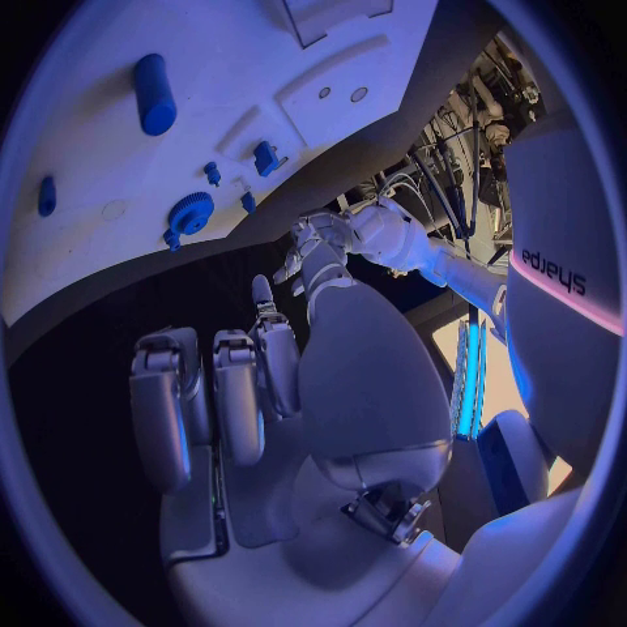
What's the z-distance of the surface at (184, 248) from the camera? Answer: 26.8 centimeters
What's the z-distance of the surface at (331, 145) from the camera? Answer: 23.1 centimeters
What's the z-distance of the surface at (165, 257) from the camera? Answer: 23.8 centimeters
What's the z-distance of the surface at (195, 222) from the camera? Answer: 17.8 centimeters
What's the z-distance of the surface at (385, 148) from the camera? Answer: 35.1 centimeters
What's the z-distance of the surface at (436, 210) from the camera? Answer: 109.9 centimeters
